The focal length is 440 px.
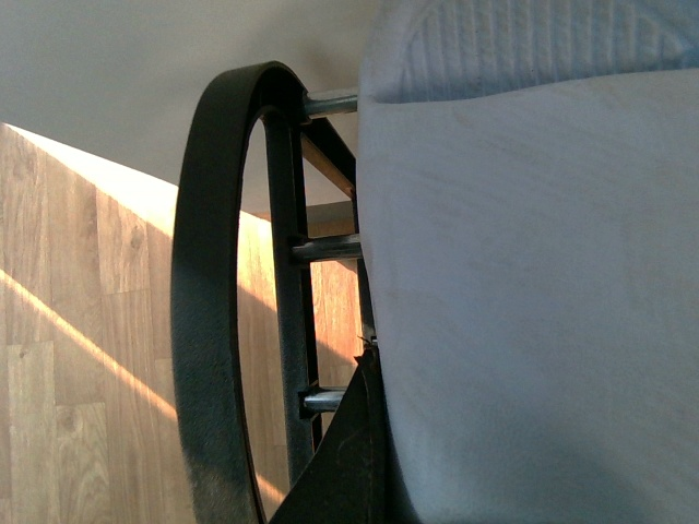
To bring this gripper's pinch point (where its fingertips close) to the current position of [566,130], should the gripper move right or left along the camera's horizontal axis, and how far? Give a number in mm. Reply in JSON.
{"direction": "right", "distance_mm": 25}

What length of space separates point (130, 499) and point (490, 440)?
2.668ft

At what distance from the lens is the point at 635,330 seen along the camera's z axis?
0.063 metres

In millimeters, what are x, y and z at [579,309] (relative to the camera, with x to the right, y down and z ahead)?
(34, 6, 64)

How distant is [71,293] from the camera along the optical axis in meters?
0.745

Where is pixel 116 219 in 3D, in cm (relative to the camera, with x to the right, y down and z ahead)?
(-39.6, -8.2, 73.7)

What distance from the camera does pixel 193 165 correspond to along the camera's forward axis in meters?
0.096

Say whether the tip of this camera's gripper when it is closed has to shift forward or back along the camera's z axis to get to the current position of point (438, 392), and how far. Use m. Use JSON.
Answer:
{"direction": "back", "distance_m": 0.035}

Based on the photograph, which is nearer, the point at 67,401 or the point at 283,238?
the point at 283,238

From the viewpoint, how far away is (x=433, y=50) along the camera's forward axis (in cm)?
7.6

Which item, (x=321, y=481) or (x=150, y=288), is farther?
(x=150, y=288)

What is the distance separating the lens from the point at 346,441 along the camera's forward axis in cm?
6.5

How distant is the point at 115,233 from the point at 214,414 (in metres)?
0.755

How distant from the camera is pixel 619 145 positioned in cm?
6.6

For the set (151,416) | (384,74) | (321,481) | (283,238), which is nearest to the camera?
(321,481)

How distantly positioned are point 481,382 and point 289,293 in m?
0.093

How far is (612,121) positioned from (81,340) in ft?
2.763

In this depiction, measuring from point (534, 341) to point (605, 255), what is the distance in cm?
1.7

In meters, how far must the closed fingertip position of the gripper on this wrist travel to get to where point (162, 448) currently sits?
0.714

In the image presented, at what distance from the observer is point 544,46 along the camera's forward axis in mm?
73

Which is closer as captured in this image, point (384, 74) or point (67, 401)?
point (384, 74)

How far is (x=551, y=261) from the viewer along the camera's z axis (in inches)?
2.57

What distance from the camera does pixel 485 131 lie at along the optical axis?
0.229 feet

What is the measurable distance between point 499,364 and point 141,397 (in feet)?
2.483

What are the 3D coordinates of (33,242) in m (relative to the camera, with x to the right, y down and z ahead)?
(-0.562, -0.045, 0.768)

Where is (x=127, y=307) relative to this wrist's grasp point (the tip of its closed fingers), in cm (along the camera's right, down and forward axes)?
(-37.8, 4.4, 61.9)

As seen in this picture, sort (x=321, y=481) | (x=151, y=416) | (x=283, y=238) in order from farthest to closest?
(x=151, y=416)
(x=283, y=238)
(x=321, y=481)
